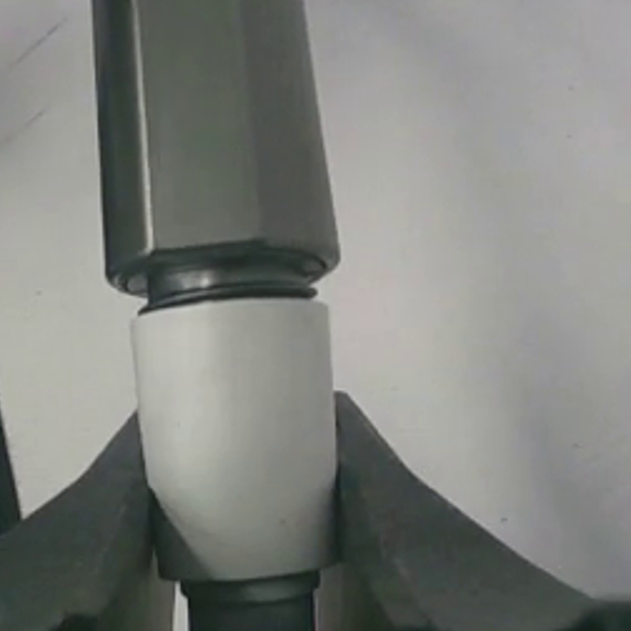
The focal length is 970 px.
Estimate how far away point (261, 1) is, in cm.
11.0
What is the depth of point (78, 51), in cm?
38.7
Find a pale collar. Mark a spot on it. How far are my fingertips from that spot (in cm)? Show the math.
Where the fingertips would meet: at (247, 405), depth ≈ 14.9 cm
Pale collar: at (236, 416), depth ≈ 10.4 cm
Ahead = object depth - fingertip depth = 10.4 - 14.9 = -4.5 cm
Right of the fingertips ≈ -0.1 cm
Down from the fingertips ≈ -0.4 cm
Distance = sqrt(ahead^2 + right^2 + down^2) = sqrt((-4.5)^2 + (-0.1)^2 + (-0.4)^2) = 4.5 cm
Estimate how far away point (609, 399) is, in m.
0.21
